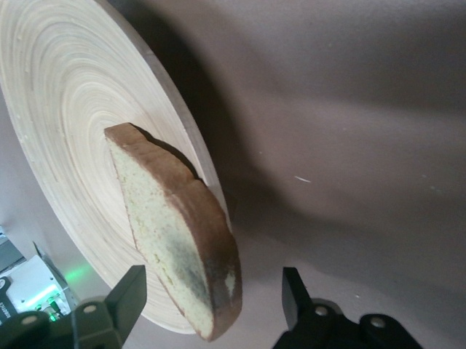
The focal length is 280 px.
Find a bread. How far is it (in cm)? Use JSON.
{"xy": [183, 238], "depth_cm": 14.4}
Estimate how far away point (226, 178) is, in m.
0.182
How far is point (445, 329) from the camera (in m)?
0.132
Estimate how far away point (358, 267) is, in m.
0.149
